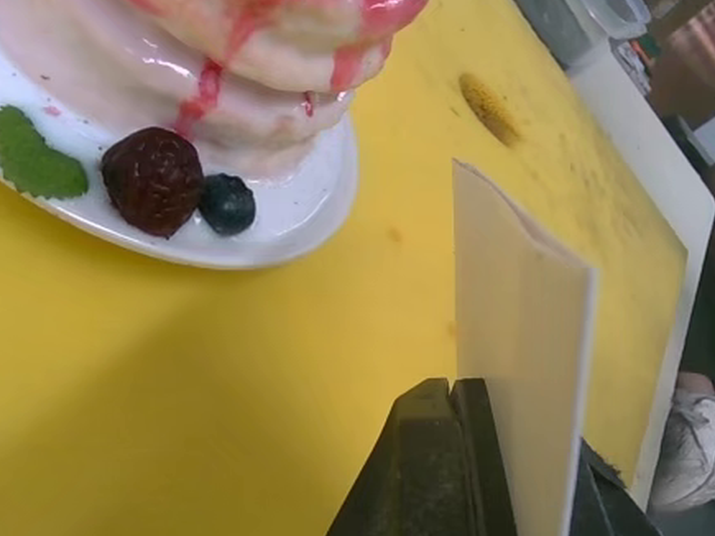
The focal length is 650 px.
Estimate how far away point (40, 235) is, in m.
0.125
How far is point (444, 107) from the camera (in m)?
0.264
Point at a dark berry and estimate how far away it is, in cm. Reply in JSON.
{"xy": [152, 170], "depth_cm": 11.5}
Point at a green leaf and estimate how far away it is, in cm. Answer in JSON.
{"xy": [38, 170], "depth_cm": 10.9}
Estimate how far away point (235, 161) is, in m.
0.134
